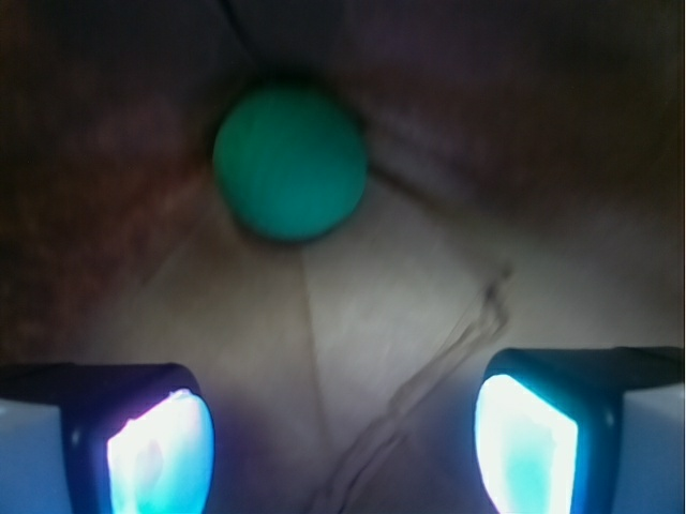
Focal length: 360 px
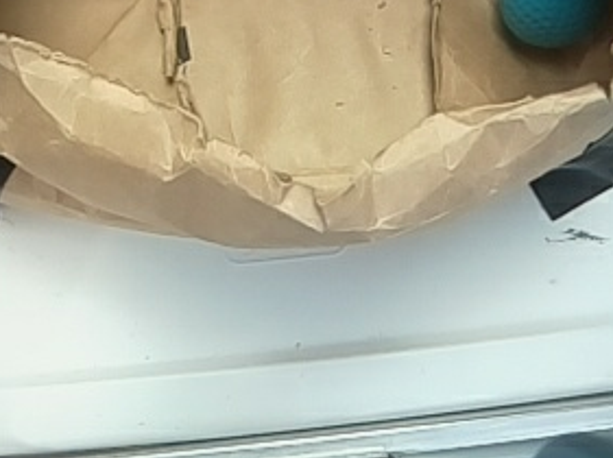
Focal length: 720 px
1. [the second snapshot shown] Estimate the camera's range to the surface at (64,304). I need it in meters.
0.27 meters
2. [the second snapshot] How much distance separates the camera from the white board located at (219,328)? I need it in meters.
0.27 meters
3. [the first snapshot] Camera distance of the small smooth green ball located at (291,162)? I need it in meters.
0.09 meters
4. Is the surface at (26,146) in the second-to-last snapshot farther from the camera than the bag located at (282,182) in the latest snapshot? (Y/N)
N
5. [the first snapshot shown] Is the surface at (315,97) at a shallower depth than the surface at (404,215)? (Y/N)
Y
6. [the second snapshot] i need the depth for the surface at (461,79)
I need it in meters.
0.29 meters
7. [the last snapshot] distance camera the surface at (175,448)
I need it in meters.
0.27 meters
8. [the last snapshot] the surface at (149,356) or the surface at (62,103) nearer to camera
the surface at (62,103)
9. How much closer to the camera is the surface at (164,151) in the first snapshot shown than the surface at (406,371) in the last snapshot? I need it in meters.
0.18 meters
